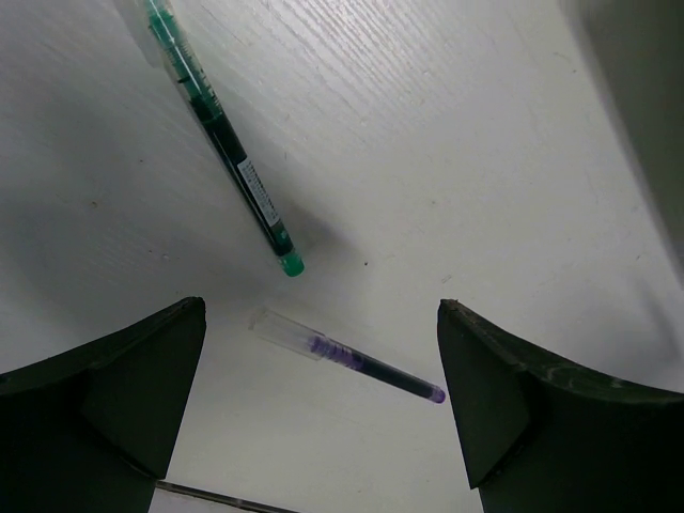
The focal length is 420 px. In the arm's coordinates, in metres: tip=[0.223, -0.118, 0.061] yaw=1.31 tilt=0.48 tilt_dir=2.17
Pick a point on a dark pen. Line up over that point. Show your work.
Dark pen: pixel (353, 358)
Spot straight below the gripper: (290, 251)
Gap right in the image ≈ 0.031 m
Gap up in the image ≈ -0.073 m
Image right, in the arm's axes = (cos(yaw), sin(yaw)) = (cos(1.31), sin(1.31)) = (0.258, 0.966)
Image up, in the arm's axes = (-sin(yaw), cos(yaw)) = (-0.966, 0.258)
Move = gap right × image right + gap up × image up = 0.031 × (0.258, 0.966) + (-0.073) × (-0.966, 0.258) = (0.079, 0.011) m
Target = tip + move = (0.223, -0.118) + (0.079, 0.011) = (0.302, -0.107) m
Distance to move = √(0.079² + 0.011²) = 0.080 m
Lined up before moving (within 0.02 m)? 0.080 ≥ 0.02, so no
